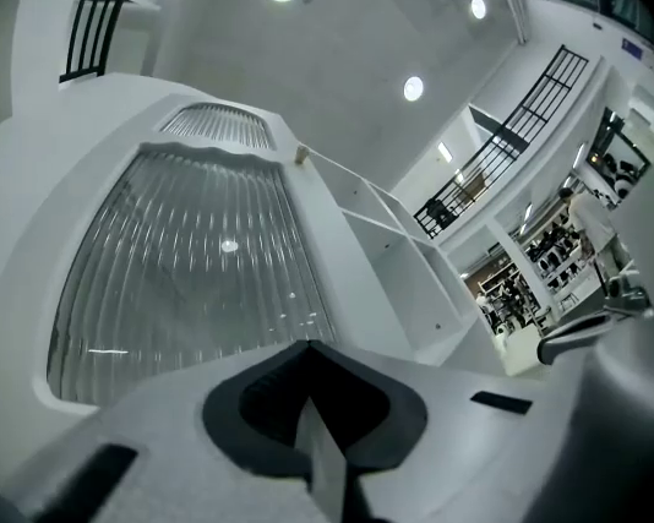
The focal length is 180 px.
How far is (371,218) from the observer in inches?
25.93

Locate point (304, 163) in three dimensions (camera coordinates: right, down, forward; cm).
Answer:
(-3.2, -14.6, 25.1)

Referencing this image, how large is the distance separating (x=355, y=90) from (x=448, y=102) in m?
2.633

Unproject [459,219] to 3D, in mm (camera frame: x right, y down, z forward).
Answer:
(2890, -857, 3550)

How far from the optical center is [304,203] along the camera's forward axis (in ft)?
0.613

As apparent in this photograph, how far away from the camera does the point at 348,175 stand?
2.225 ft

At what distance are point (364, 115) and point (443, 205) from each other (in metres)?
2.894

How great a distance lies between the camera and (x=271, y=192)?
193mm

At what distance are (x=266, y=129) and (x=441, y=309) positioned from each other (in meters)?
0.597

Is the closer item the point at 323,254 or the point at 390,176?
the point at 323,254

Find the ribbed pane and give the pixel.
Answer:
(197, 259)

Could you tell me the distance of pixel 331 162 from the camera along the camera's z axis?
605mm

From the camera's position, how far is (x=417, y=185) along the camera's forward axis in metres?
5.252

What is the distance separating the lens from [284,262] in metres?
0.150

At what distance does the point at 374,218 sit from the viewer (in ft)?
2.137

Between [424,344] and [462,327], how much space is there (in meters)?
0.115

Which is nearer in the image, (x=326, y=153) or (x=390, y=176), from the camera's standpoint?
(x=326, y=153)
